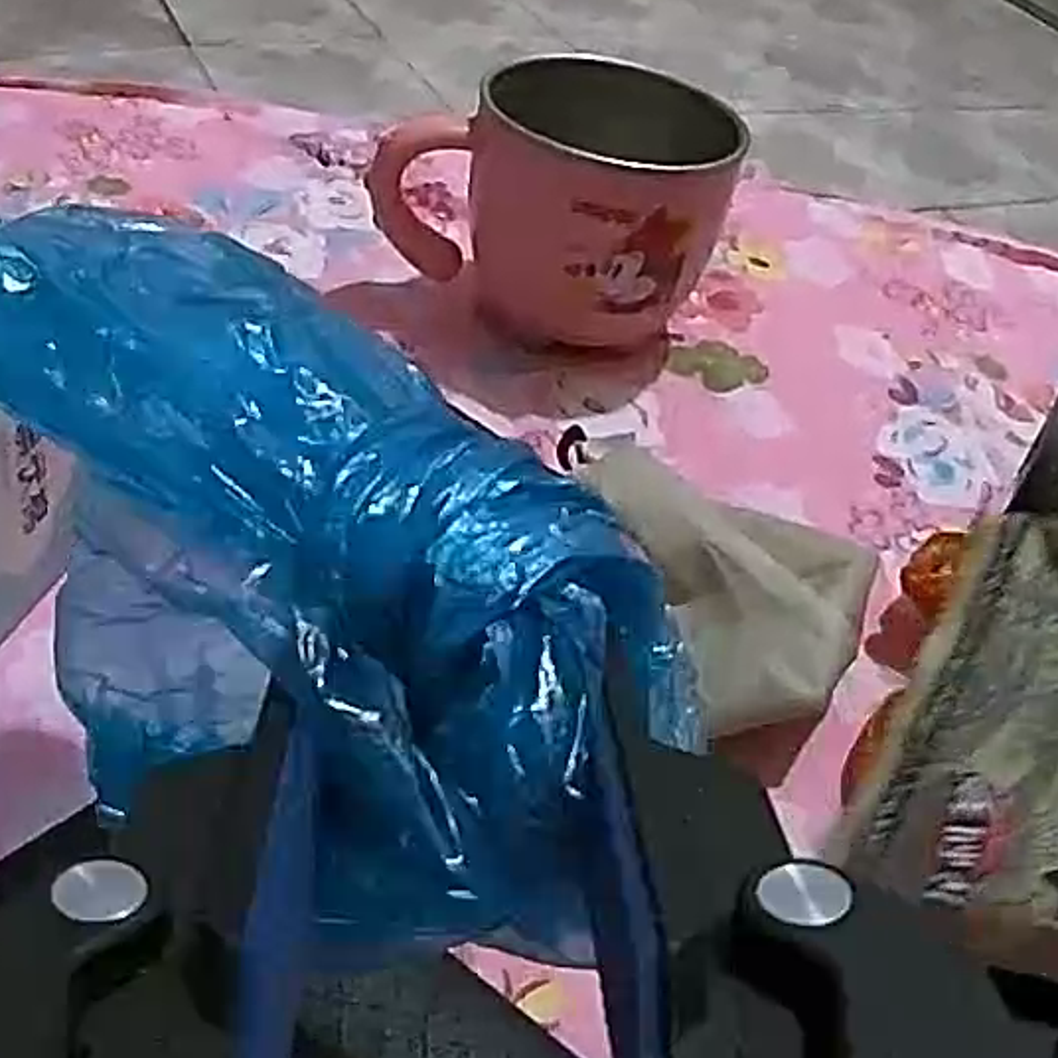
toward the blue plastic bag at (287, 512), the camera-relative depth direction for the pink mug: closer
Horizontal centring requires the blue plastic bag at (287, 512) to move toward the right.
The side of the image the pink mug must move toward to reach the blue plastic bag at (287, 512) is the left.
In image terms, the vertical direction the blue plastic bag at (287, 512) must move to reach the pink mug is up.
